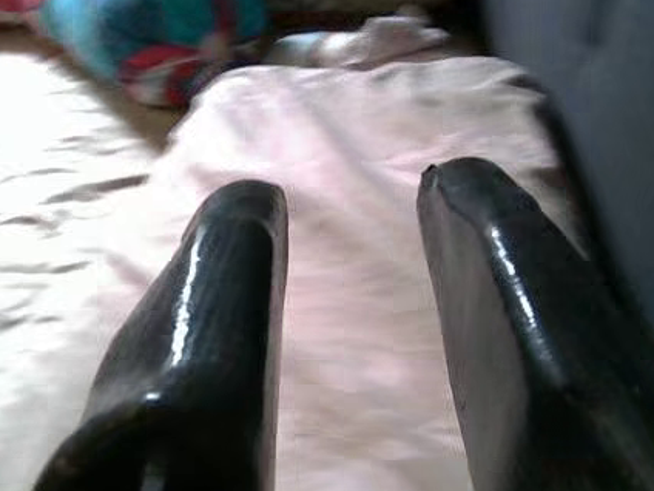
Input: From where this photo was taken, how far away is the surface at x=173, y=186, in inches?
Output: ~19.2 in
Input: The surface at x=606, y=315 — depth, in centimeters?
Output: ~6.0 cm
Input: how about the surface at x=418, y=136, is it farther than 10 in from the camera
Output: yes
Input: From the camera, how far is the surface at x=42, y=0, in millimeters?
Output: ~851 mm
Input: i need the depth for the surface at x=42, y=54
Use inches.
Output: ~37.2 in
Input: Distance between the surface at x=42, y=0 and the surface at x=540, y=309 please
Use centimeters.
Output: ~95.8 cm
